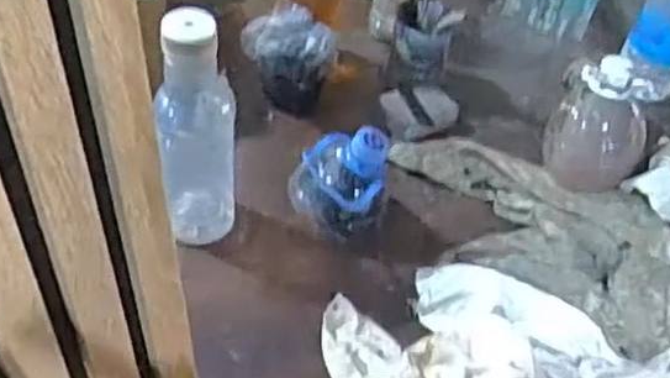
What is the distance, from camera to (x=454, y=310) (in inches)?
27.06

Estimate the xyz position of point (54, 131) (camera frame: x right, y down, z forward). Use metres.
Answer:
(-0.099, -0.020, 0.297)

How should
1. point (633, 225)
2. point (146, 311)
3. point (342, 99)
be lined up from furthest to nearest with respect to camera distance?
point (342, 99) > point (633, 225) > point (146, 311)

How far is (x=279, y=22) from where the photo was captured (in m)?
0.82

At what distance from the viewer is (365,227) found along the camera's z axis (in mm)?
737

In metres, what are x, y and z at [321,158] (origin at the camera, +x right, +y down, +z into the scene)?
(-0.012, -0.026, 0.721)

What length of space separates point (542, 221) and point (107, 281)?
1.652ft

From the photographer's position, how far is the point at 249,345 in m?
0.65

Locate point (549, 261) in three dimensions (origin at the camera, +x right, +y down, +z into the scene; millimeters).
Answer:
(193, 65, 747)

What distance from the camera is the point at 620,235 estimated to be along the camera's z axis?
0.76 metres

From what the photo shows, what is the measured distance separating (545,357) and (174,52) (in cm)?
36.8

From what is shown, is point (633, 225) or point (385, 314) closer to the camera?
point (385, 314)

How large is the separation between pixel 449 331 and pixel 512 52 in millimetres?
431

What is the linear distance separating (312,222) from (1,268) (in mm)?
440

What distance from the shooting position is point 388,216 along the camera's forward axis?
0.74 metres

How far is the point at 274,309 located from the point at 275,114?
24.0cm

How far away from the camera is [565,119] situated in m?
0.78

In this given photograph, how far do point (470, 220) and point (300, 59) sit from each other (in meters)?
0.22

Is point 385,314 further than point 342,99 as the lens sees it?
No

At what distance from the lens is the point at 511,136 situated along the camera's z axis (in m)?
0.84

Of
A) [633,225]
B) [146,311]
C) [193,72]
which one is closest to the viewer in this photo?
[146,311]

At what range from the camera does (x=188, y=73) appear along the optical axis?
1.999 feet
